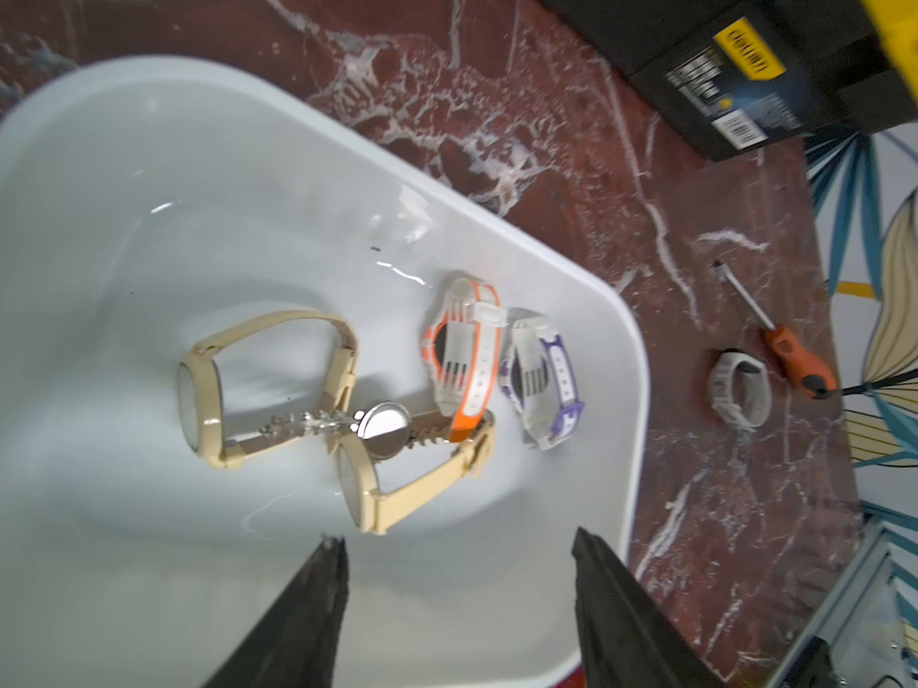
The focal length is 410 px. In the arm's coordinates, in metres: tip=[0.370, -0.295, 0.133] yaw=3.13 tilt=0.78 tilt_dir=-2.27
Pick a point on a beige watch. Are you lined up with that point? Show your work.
Beige watch: at (364, 492)
Where the gripper would land if lowered straight down: (363, 483)
Offset right in the image ≈ 0.000 m
Offset up in the image ≈ -0.003 m
Image right, in the arm's axes = (cos(yaw), sin(yaw)) = (cos(3.13), sin(3.13)) = (-1.000, 0.012)
Image up, in the arm's axes = (-sin(yaw), cos(yaw)) = (-0.012, -1.000)
Move = offset right × image right + offset up × image up = 0.000 × (-1.000, 0.012) + (-0.003) × (-0.012, -1.000) = (0.000, 0.003) m
Target = tip + move = (0.370, -0.295) + (0.000, 0.003) = (0.370, -0.292) m
Length of the move = √(0.000² + 0.003²) = 0.003 m
Lined up (within 0.02 m)? 0.003 < 0.02, so yes
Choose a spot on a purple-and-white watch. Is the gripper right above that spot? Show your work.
Purple-and-white watch: at (542, 382)
Where the gripper would land if lowered straight down: (363, 483)
Offset right in the image ≈ 0.100 m
Offset up in the image ≈ 0.033 m
Image right, in the arm's axes = (cos(yaw), sin(yaw)) = (cos(3.13), sin(3.13)) = (-1.000, 0.012)
Image up, in the arm's axes = (-sin(yaw), cos(yaw)) = (-0.012, -1.000)
Move = offset right × image right + offset up × image up = 0.100 × (-1.000, 0.012) + 0.033 × (-0.012, -1.000) = (-0.100, -0.032) m
Target = tip + move = (0.370, -0.295) + (-0.100, -0.032) = (0.270, -0.327) m
Length of the move = √((-0.100)² + (-0.032)²) = 0.105 m
Lined up (within 0.02 m)? 0.105 ≥ 0.02, so no
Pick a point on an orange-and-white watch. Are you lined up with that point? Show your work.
Orange-and-white watch: at (463, 347)
Where the gripper would land if lowered straight down: (363, 483)
Offset right in the image ≈ 0.050 m
Offset up in the image ≈ 0.050 m
Image right, in the arm's axes = (cos(yaw), sin(yaw)) = (cos(3.13), sin(3.13)) = (-1.000, 0.012)
Image up, in the arm's axes = (-sin(yaw), cos(yaw)) = (-0.012, -1.000)
Move = offset right × image right + offset up × image up = 0.050 × (-1.000, 0.012) + 0.050 × (-0.012, -1.000) = (-0.051, -0.049) m
Target = tip + move = (0.370, -0.295) + (-0.051, -0.049) = (0.319, -0.344) m
Length of the move = √((-0.051)² + (-0.049)²) = 0.071 m
Lined up (within 0.02 m)? 0.071 ≥ 0.02, so no
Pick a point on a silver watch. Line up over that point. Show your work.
Silver watch: at (381, 431)
Where the gripper would land if lowered straight down: (363, 483)
Offset right in the image ≈ 0.016 m
Offset up in the image ≈ 0.014 m
Image right, in the arm's axes = (cos(yaw), sin(yaw)) = (cos(3.13), sin(3.13)) = (-1.000, 0.012)
Image up, in the arm's axes = (-sin(yaw), cos(yaw)) = (-0.012, -1.000)
Move = offset right × image right + offset up × image up = 0.016 × (-1.000, 0.012) + 0.014 × (-0.012, -1.000) = (-0.016, -0.014) m
Target = tip + move = (0.370, -0.295) + (-0.016, -0.014) = (0.354, -0.309) m
Length of the move = √((-0.016)² + (-0.014)²) = 0.021 m
Lined up to begin with (within 0.02 m)? 0.021 ≥ 0.02, so no
